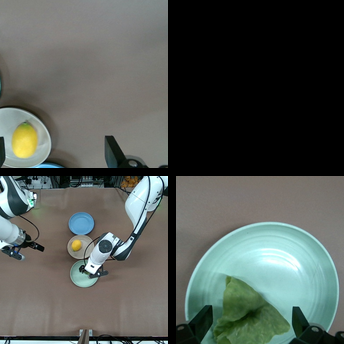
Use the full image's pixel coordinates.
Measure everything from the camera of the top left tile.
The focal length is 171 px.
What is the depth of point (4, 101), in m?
0.438
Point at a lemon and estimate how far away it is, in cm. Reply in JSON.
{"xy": [24, 139], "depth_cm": 39.4}
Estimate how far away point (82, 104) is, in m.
0.414
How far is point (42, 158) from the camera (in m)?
0.443
